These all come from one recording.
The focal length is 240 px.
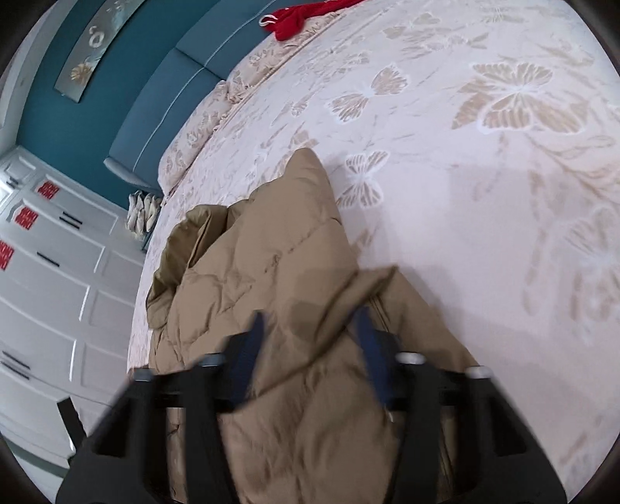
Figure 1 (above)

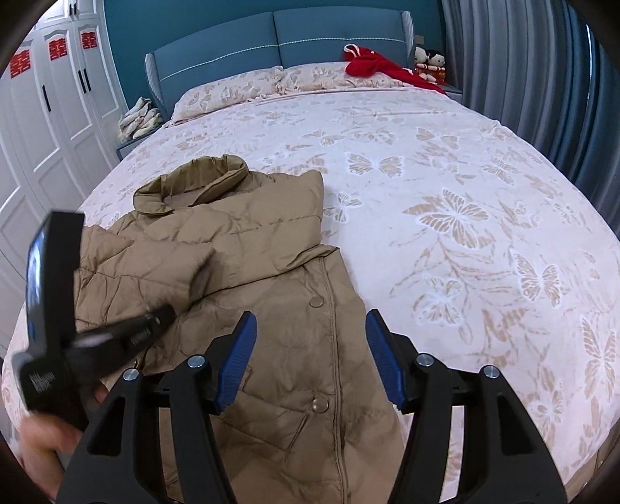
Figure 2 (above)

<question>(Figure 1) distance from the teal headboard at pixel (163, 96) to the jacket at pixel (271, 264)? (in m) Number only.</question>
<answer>1.628</answer>
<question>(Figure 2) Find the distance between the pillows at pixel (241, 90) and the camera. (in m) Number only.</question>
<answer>1.040</answer>
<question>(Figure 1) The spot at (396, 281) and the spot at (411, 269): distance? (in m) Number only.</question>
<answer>0.017</answer>
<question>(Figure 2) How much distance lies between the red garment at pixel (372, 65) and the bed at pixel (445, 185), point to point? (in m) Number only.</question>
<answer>1.090</answer>
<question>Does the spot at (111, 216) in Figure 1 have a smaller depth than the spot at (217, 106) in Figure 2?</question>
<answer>no</answer>
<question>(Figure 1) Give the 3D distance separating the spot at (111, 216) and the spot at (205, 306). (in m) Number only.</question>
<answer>2.105</answer>
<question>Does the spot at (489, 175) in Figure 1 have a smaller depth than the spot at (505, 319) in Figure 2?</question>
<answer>yes</answer>
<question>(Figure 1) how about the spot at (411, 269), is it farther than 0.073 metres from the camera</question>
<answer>yes</answer>
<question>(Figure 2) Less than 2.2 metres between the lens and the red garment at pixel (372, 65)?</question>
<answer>yes</answer>
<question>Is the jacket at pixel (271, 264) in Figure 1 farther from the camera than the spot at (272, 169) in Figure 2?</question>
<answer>no</answer>
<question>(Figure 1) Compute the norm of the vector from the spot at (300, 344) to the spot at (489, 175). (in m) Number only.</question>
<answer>0.152</answer>
